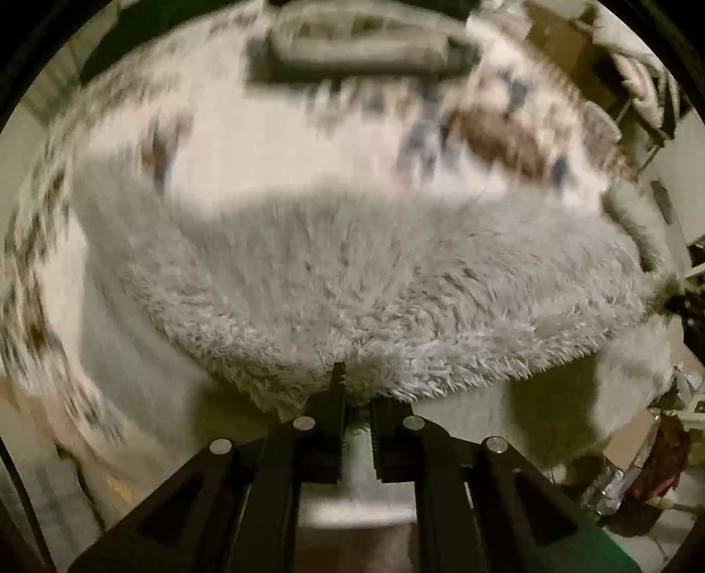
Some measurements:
point (371, 175) camera range: 0.242 meters
point (355, 90) distance from viewpoint: 0.267 meters
point (397, 124) camera depth: 0.257 meters
estimated 3D distance, point (354, 76) to point (382, 94): 0.054 meters
distance from point (349, 162) to point (371, 175): 0.028 meters
distance from camera to point (382, 94): 0.266 meters
point (421, 81) range from camera: 0.273 meters
